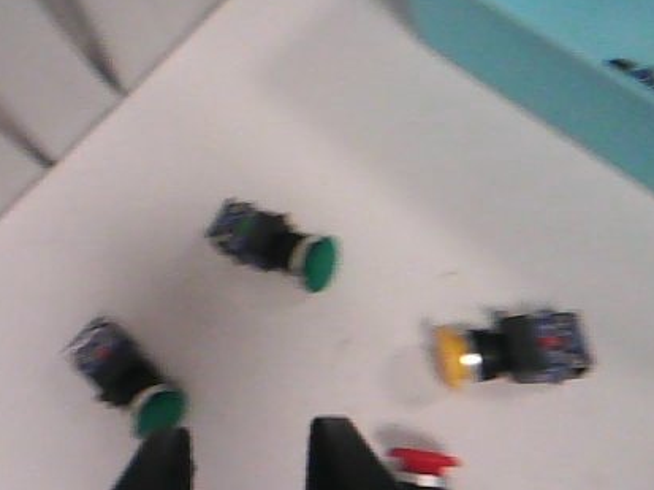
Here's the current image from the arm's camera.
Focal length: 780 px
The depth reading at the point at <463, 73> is 0.548 meters.
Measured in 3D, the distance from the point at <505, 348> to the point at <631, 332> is 0.078 meters.
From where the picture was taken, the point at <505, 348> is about 0.448 meters away.
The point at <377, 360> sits 0.487 meters from the camera.
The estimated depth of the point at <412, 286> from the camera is 0.500 meters.
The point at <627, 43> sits 0.530 meters from the camera.
